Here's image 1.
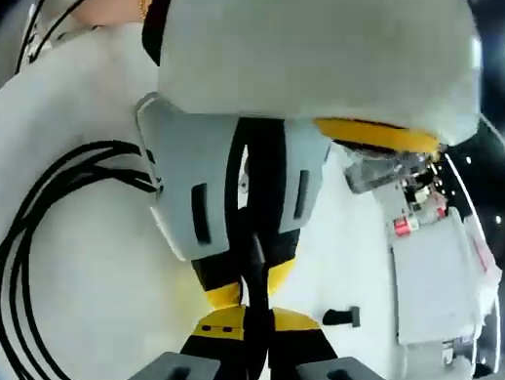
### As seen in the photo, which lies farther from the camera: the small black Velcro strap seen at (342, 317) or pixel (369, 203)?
pixel (369, 203)

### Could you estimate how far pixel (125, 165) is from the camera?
12.1cm

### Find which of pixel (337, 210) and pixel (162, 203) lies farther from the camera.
pixel (337, 210)

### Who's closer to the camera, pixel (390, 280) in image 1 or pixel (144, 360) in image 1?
pixel (144, 360) in image 1

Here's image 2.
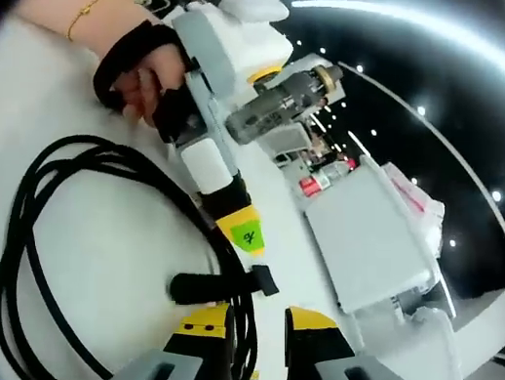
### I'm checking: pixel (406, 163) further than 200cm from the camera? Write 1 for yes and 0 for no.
1

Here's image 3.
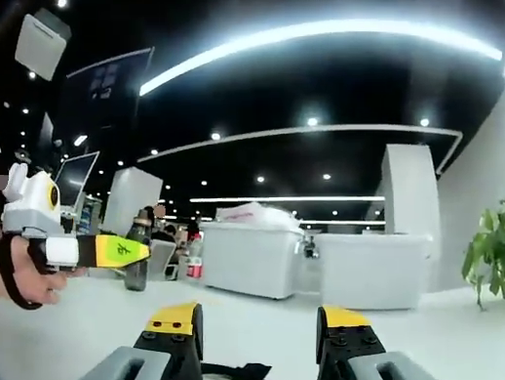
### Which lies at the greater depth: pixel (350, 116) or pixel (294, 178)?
pixel (294, 178)

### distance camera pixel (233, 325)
37.2cm

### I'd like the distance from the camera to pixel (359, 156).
358.1cm

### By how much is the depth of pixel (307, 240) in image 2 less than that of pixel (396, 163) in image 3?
194.3cm

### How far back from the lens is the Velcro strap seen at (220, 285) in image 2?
12.7cm

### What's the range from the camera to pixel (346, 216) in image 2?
53.7cm

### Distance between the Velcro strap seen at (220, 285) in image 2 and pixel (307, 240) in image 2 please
42.1cm

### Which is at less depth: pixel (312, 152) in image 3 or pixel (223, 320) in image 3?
pixel (223, 320) in image 3

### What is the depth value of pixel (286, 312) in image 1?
9.1cm

